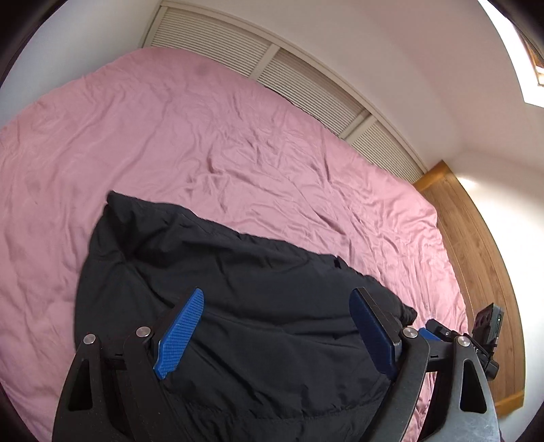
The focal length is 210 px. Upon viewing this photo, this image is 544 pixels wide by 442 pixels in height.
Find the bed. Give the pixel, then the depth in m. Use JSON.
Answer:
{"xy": [238, 136], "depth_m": 0.532}

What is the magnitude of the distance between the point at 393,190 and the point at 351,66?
75.3 cm

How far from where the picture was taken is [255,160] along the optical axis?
51.6cm

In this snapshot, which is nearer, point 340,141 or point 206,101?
point 206,101

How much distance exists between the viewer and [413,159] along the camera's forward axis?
130.4 centimetres

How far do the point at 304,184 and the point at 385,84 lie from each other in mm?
991

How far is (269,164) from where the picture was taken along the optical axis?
549 mm

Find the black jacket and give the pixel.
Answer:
(238, 306)

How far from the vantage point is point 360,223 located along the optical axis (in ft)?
2.242

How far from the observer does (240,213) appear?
40.5 cm

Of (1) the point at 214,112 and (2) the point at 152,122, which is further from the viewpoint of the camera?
(1) the point at 214,112

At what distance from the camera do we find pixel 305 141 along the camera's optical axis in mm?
755

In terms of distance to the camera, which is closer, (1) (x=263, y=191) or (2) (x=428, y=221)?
(1) (x=263, y=191)

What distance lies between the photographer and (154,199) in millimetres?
306

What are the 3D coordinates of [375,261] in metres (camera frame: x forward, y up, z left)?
(0.621, -0.099, -0.320)

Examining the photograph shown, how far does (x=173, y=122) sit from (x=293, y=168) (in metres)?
0.367

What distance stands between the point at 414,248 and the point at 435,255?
0.608ft

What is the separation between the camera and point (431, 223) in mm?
1014

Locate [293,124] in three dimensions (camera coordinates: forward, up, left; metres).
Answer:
(0.780, 0.435, -0.071)
